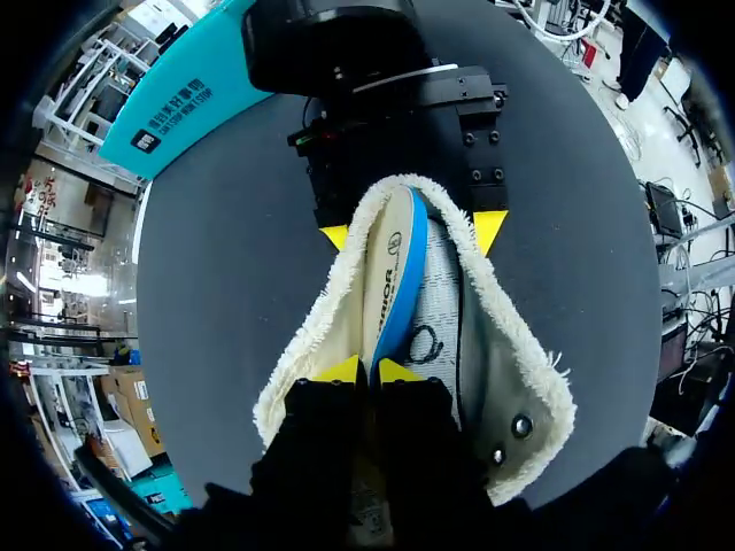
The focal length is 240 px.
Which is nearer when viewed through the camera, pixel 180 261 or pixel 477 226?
pixel 477 226

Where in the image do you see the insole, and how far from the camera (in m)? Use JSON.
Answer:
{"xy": [391, 276], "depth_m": 0.106}

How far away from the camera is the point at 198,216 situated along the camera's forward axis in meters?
0.232

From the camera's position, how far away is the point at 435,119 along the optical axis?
0.357 ft

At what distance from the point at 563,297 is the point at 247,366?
0.261 meters

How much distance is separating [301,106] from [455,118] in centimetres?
18.7

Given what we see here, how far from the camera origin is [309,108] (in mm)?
207

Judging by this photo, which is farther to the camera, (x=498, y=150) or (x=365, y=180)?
(x=365, y=180)

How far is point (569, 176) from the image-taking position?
0.135 metres

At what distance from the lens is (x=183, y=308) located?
0.222m

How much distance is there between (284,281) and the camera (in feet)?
0.609

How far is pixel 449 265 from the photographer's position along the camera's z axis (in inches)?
4.77

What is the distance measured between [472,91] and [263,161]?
0.203 m

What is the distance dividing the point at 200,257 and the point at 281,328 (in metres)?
0.137

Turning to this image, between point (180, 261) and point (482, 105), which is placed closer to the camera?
point (482, 105)

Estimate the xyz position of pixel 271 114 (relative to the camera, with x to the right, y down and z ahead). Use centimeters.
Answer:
(-11.3, -18.0, 22.3)

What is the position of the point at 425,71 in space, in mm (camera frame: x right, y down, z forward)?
(27, -97, 87)

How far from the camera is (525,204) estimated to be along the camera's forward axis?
14.5 cm
